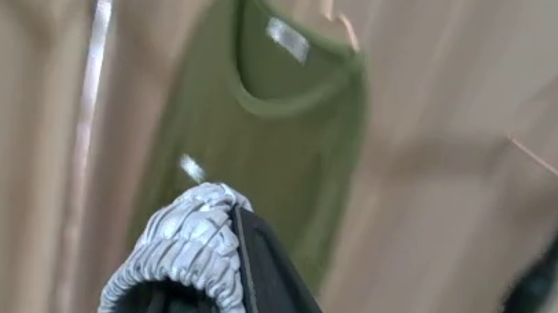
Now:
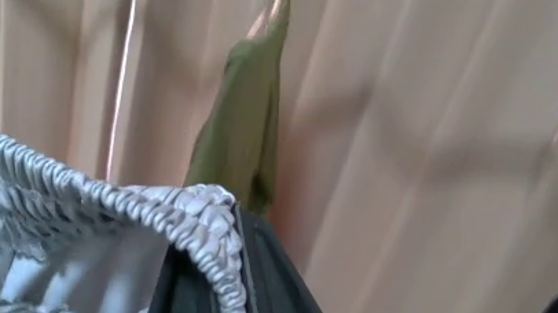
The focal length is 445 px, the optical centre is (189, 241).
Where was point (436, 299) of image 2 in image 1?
[399, 292]
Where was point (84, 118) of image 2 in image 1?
[53, 111]
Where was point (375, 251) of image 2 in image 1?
[343, 246]
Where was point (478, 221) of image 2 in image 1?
[438, 215]
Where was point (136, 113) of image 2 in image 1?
[108, 106]
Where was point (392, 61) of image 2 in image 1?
[359, 59]
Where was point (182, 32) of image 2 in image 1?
[155, 26]
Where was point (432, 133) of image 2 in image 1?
[396, 130]
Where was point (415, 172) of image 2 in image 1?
[380, 167]
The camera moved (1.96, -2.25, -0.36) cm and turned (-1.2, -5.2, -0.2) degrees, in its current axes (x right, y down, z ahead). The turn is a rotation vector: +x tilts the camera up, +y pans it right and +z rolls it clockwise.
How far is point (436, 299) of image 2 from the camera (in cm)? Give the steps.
Match in image 1: (399, 292)
Lens distortion: small
With the camera's turn undone = (399, 292) rotated by (1.2, 5.2, 0.2) degrees = (450, 286)
Parallax in x = 450 - 436 = 14 px
Pixels from centre = 450 - 189 = 261 px
Depth = (focal length × move right - pixels from centre × move ahead) / parallax = (445 × 1.96 - 261 × (-0.36)) / 14 = (872.2 - (-93.96)) / 14 = 966.16 / 14 = 69.0 cm
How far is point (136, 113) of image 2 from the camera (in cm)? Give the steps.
Match in image 1: (108, 106)
Lens distortion: small
With the camera's turn undone = (108, 106) rotated by (1.2, 5.2, 0.2) degrees = (149, 97)
Parallax in y = 97 - 113 = -16 px
Pixels from centre = 97 - 241 = -144 px
Depth = (focal length × move down - pixels from centre × move ahead) / parallax = (445 × (-2.25) - (-144) × (-0.36)) / (-16) = (-1001.25 - 51.84) / (-16) = -1053.09 / (-16) = 65.8 cm
